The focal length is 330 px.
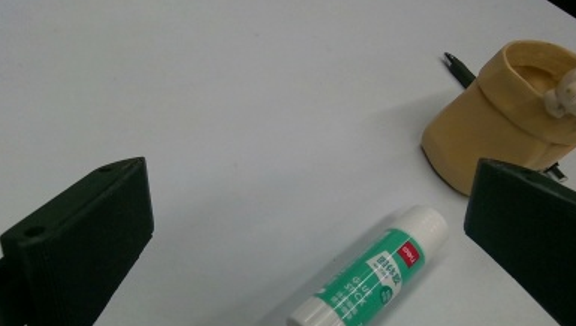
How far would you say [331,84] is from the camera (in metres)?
0.26

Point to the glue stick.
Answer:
(370,278)

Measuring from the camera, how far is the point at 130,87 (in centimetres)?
21.7

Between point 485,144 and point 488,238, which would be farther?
point 485,144

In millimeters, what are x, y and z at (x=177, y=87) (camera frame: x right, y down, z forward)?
(-77, -53, 226)

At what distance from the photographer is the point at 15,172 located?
16.7 cm

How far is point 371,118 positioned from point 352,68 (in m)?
0.06

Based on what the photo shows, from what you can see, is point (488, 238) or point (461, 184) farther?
point (461, 184)

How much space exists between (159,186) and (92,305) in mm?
119

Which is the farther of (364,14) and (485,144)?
(364,14)

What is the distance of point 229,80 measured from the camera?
0.24 metres

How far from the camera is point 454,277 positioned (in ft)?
0.59

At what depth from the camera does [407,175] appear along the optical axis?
219mm

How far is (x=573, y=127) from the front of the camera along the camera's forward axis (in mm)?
163

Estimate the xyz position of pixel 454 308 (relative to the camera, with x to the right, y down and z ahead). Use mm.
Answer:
(87, 77, 169)

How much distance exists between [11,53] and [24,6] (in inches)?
2.18

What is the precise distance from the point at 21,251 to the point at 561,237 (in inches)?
4.07

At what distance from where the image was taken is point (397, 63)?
29.8 cm
